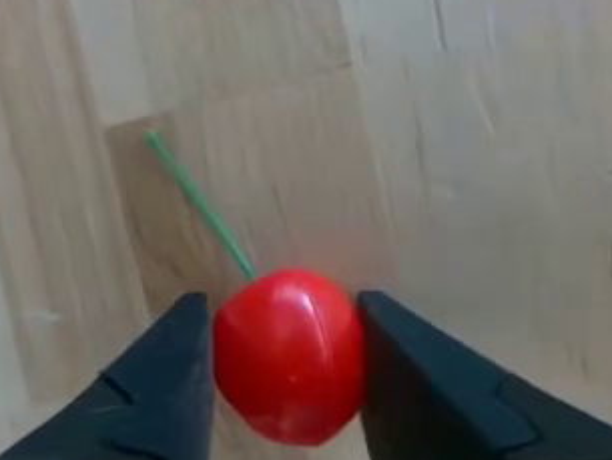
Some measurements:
how far between the surface at (x=464, y=294) and the stem near (x=203, y=211)

43 millimeters

What's the 3D distance the red cherry near (x=287, y=358) to the surface at (x=263, y=354)?

3 millimeters

Based on this photo, what's the distance between the surface at (x=558, y=25) and the surface at (x=27, y=320)?

99 millimeters

How far is the surface at (x=121, y=139) from the surface at (x=424, y=149)?

49 millimeters

Let me know the depth of the red cherry near (x=287, y=358).

91 millimeters

What's the depth of the surface at (x=263, y=354) in this frame?

91 millimeters

From the camera, how far is the stem near (x=203, y=211)?

107 millimeters

